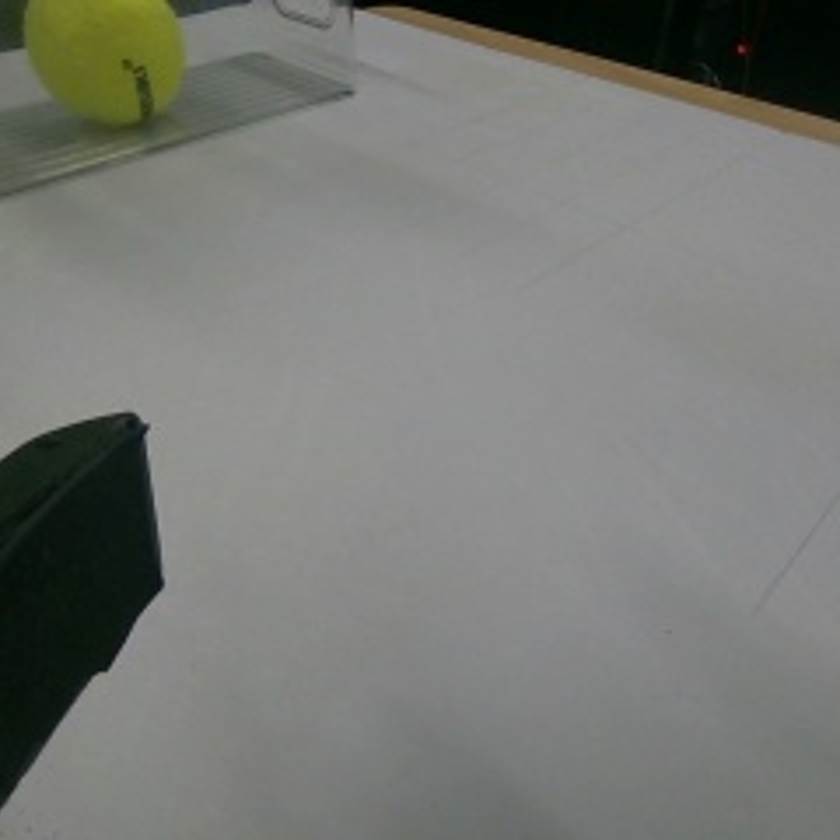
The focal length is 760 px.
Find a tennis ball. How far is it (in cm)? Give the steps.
Pixel: (103, 43)
Endpoints: (33, 63), (183, 63)
Apparent size = 183 − 33 = 150 px
True size ≈ 6.1 cm
Distance = focal length × true size / apparent size = 760 × 6.1 / 150 = 30.9 cm
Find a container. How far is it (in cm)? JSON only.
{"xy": [267, 47], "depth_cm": 36.1}
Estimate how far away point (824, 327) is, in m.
0.248
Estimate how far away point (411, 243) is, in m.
0.283
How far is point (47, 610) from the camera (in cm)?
6.9
